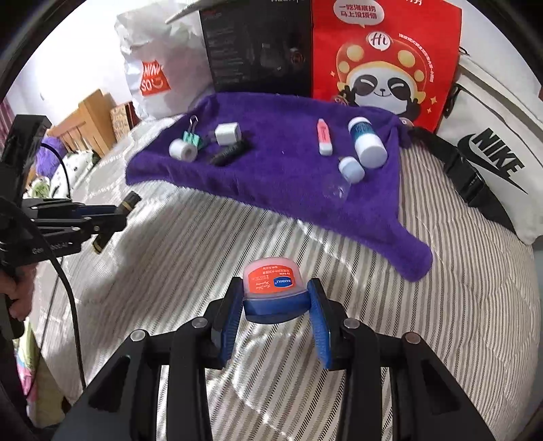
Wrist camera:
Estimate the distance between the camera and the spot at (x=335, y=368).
6.4 centimetres.
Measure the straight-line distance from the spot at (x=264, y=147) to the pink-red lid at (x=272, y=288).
21.4 centimetres.
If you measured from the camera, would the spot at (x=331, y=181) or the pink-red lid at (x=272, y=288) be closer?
The pink-red lid at (x=272, y=288).
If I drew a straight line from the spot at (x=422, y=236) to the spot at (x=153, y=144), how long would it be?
37.4 centimetres.
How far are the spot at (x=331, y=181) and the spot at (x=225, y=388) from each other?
22.3 centimetres.
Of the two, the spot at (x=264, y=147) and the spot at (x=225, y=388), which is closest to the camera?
The spot at (x=225, y=388).
